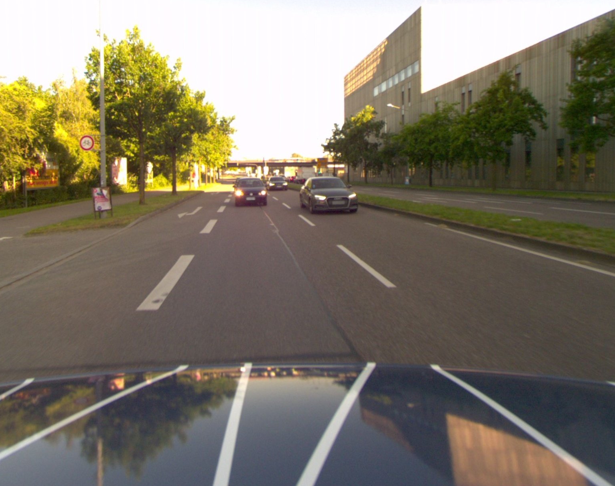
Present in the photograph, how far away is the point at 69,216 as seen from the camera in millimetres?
14145

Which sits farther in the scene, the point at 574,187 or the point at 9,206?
the point at 574,187

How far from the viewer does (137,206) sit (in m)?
17.8

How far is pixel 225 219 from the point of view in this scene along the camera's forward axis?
13.6 metres

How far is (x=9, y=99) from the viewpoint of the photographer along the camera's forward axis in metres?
15.4

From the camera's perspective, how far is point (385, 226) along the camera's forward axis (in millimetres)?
11384

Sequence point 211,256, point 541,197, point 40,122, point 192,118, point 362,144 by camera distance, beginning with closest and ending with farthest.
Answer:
point 211,256
point 40,122
point 192,118
point 541,197
point 362,144

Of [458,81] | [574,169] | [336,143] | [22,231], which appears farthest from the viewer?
[336,143]

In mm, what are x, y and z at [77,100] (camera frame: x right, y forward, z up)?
(-25820, 35410, 15711)

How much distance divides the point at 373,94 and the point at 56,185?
214ft

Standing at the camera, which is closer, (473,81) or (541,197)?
(541,197)

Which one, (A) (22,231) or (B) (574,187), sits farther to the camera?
(B) (574,187)

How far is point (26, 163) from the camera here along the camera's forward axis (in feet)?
59.7

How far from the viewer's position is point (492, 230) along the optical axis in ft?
29.9

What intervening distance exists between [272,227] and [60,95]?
137 feet

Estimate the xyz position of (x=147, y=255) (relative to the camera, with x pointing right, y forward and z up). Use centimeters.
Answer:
(-356, 774, -29)

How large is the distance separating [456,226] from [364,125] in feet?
161

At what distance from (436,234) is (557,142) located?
31.9 meters

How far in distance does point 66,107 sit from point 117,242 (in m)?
35.8

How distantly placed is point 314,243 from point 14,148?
17.9 metres

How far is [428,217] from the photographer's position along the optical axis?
38.2 feet

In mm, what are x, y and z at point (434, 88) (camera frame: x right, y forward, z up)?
(17578, 52060, 21844)

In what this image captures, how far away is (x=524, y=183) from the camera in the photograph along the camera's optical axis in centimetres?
3908
